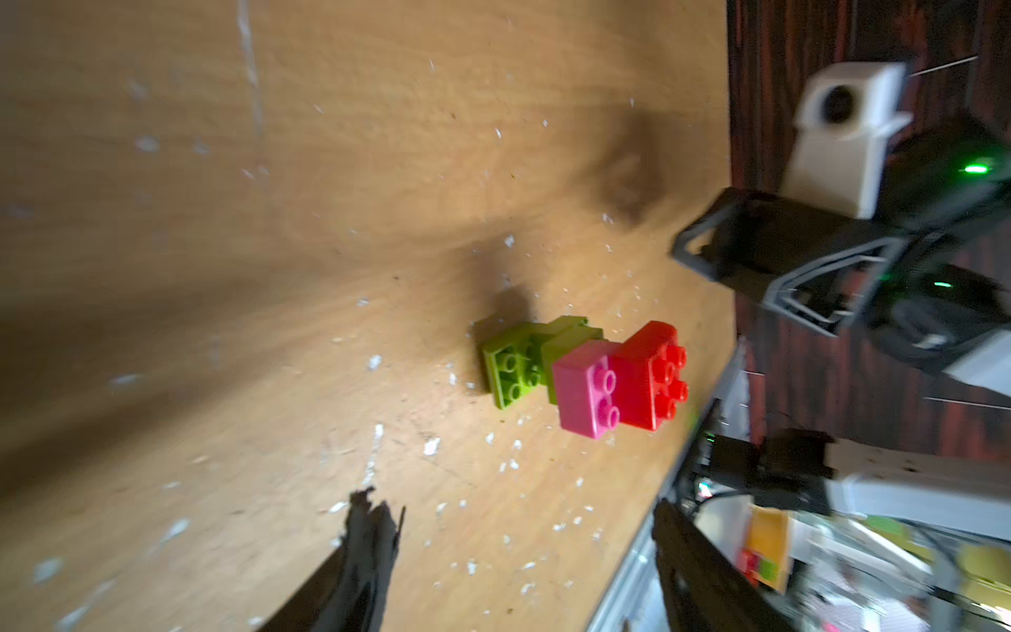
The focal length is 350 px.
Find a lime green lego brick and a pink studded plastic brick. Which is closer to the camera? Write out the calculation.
Lime green lego brick: pixel (574, 336), depth ≈ 19.3 cm
Pink studded plastic brick: pixel (584, 378), depth ≈ 14.9 cm
Comparison: 14.9 < 19.3
Closer: pink studded plastic brick
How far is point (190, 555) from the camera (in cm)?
11.6
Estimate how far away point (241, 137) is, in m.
0.121
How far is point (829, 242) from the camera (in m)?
0.220
